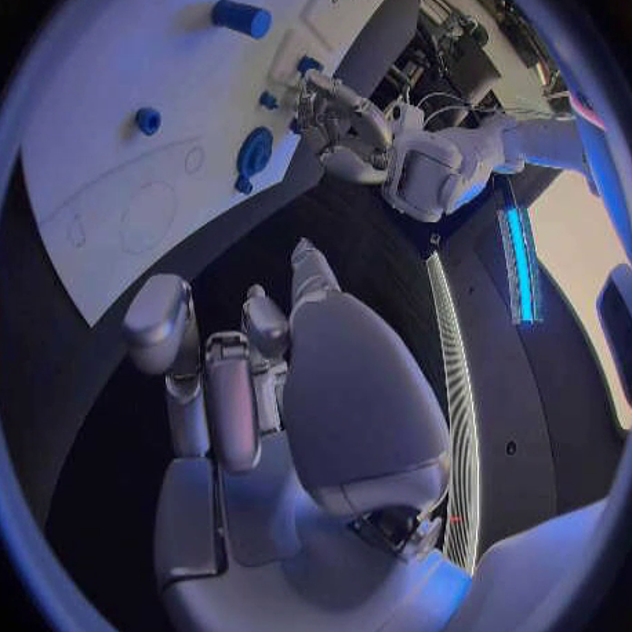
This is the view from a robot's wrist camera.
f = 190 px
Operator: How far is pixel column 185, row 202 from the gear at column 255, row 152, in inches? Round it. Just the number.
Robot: 4
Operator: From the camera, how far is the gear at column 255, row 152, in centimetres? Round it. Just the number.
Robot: 20
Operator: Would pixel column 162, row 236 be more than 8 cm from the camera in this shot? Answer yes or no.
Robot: Yes
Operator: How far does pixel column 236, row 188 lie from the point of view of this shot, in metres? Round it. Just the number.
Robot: 0.23
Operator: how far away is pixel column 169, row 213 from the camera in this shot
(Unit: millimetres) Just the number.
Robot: 145
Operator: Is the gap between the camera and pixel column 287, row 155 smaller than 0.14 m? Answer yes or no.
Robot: No
